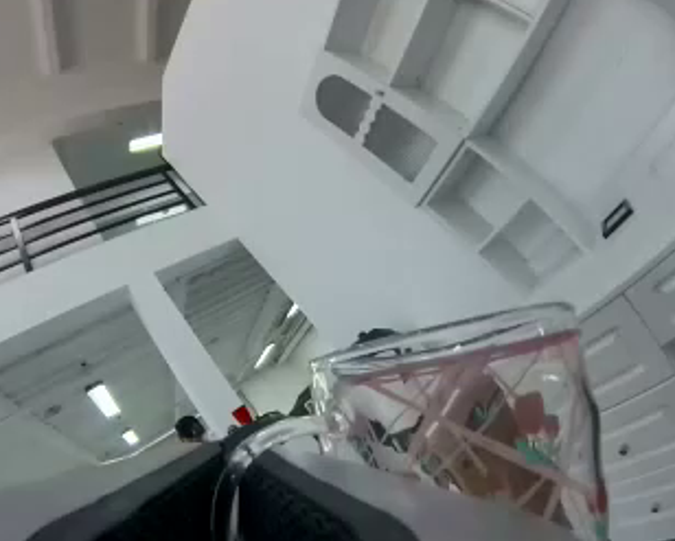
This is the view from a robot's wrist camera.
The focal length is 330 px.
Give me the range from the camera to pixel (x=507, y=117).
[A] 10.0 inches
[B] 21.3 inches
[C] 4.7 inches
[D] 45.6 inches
[D] 45.6 inches
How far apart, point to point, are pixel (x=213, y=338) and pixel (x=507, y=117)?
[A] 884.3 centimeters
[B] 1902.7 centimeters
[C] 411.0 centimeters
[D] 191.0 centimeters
[C] 411.0 centimeters
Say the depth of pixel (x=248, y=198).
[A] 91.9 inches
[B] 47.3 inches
[A] 91.9 inches
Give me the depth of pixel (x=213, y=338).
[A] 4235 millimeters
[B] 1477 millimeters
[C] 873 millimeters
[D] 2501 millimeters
[A] 4235 millimeters
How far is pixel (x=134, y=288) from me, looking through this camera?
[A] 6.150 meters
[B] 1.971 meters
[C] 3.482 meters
[B] 1.971 meters
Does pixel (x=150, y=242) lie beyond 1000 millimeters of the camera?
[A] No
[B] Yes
[B] Yes
